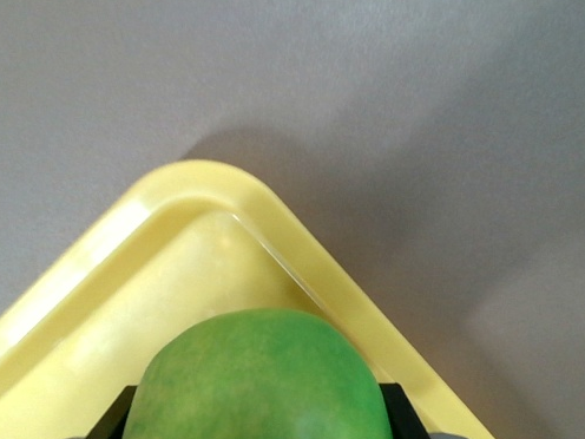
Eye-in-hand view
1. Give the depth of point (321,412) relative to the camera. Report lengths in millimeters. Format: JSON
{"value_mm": 114}
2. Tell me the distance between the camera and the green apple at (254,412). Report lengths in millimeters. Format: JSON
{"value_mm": 112}
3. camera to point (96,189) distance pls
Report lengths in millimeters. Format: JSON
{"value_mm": 196}
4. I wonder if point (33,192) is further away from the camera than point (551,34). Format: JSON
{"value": true}
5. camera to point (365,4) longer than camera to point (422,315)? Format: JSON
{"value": false}
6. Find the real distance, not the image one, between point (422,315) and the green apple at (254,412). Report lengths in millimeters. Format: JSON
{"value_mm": 112}
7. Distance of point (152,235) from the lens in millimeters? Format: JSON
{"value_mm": 172}
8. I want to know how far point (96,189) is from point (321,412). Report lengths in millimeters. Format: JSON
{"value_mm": 138}
